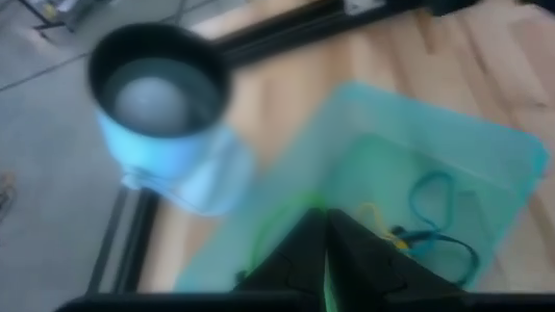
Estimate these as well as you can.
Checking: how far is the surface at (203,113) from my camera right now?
Roughly 29.8 centimeters.
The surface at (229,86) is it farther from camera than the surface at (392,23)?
No
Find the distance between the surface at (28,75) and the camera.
Depth: 318.3 centimeters.
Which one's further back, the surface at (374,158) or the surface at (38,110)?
Looks like the surface at (38,110).
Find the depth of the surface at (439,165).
Close to 30.7 centimeters.
